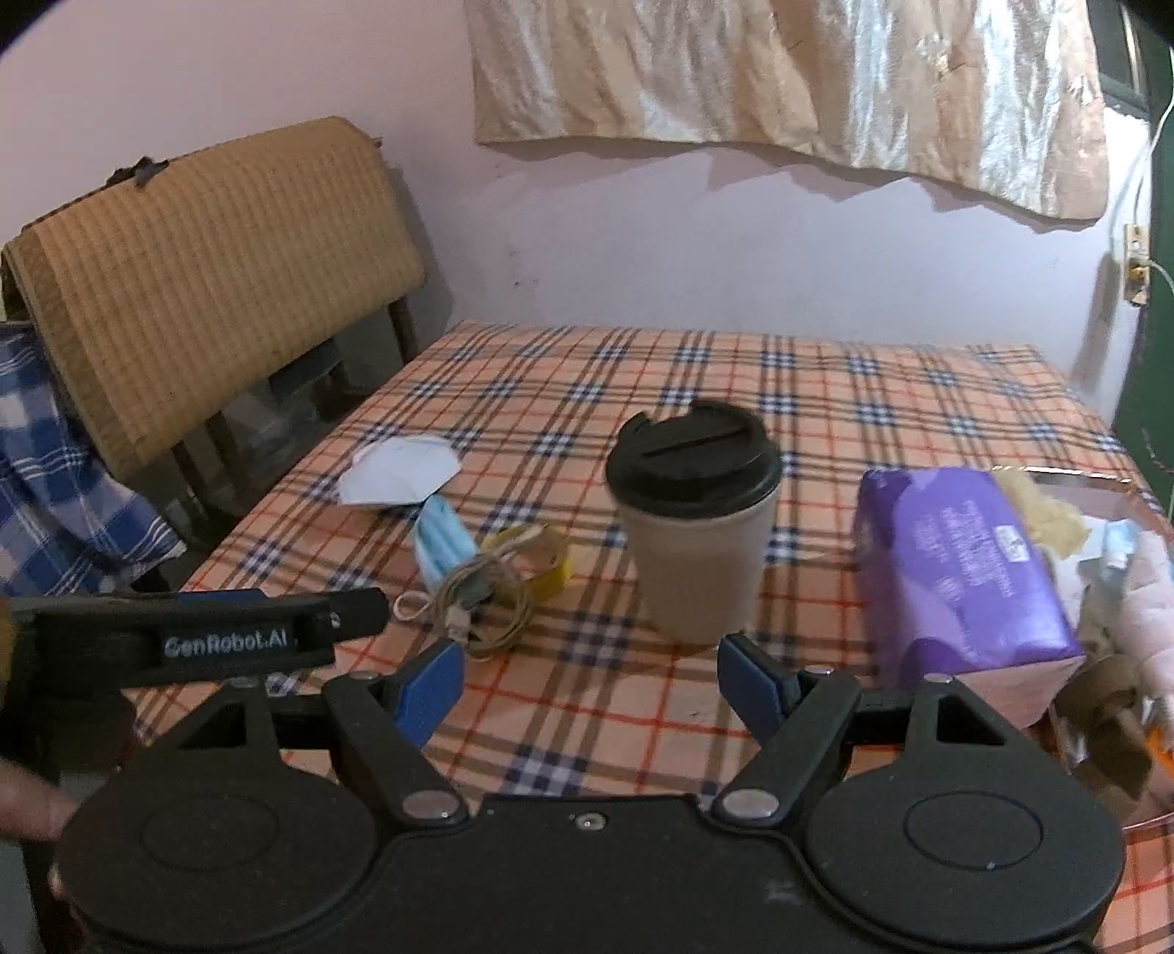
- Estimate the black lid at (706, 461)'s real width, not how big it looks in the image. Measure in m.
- The estimated width of the black lid at (706, 461) is 0.078 m.
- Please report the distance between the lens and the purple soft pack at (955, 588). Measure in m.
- The distance between the lens and the purple soft pack at (955, 588) is 0.217 m.
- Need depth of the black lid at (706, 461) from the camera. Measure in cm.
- Looking through the camera, the black lid at (706, 461) is about 23.6 cm away.
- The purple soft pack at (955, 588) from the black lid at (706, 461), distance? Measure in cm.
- From the purple soft pack at (955, 588) to the black lid at (706, 461) it is 13.7 cm.
